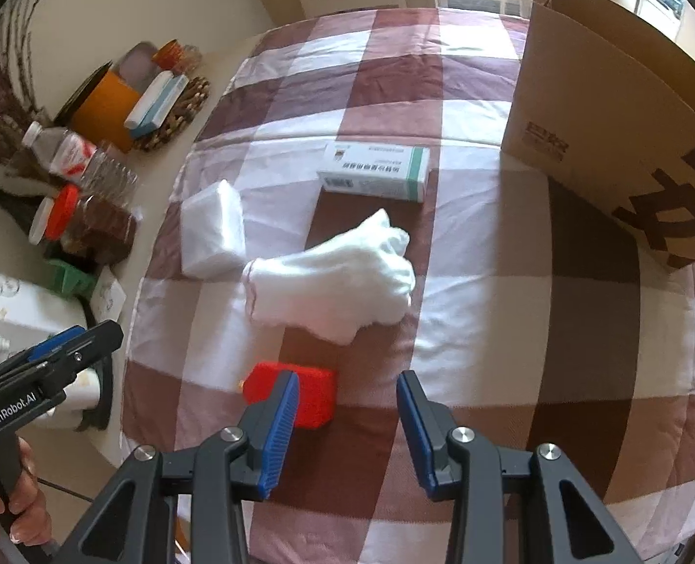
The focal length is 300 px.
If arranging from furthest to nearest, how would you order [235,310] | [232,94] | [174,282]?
[232,94] > [174,282] > [235,310]

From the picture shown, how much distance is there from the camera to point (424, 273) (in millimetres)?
232

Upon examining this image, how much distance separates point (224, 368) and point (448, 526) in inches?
9.58

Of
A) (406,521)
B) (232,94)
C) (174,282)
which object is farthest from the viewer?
(232,94)

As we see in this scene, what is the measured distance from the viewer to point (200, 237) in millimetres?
254

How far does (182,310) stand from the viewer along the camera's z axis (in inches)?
11.14

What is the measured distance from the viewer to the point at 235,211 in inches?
10.62

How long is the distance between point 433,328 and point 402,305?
3.3cm

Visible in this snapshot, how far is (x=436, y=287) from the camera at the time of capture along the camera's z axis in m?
0.227

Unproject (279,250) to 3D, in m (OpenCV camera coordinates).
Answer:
(-0.062, -0.029, 0.270)

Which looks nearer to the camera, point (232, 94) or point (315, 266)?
point (315, 266)

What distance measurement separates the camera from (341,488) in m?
0.202

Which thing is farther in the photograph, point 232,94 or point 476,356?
point 232,94

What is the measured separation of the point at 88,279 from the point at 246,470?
0.462 meters

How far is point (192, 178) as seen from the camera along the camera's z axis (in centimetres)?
33.3

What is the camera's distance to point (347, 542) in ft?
0.605

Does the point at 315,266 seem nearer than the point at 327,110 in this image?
Yes

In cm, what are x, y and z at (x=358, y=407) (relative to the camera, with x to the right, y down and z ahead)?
(0.9, 9.7, 21.8)

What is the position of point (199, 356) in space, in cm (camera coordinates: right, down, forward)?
(-14.7, 7.2, 26.4)

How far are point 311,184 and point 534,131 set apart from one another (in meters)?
0.213

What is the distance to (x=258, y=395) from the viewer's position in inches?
7.34

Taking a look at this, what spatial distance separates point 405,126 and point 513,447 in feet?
1.015

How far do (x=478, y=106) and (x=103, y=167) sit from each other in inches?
19.58
